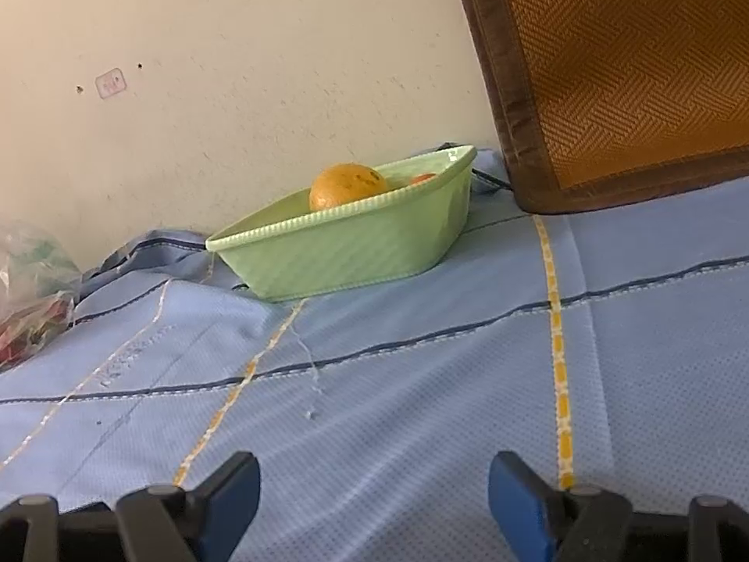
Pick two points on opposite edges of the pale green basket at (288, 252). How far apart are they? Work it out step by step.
True span ≈ 16.5 cm
Edges: (229, 264), (468, 201)
Span in the image = √((468 - 229)² + (264 - 201)²) = 247 px
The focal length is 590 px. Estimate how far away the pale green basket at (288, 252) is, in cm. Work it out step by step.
Depth = focal length · true span / span in the image = 590 · 16.5 / 247 = 39.4 cm
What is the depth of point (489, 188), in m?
0.492
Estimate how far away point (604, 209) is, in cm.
36.0
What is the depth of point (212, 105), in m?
0.518
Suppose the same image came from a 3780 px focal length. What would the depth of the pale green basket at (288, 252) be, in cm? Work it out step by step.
Depth = focal length · true span / span in the image = 3780 · 16.5 / 247 = 252.5 cm
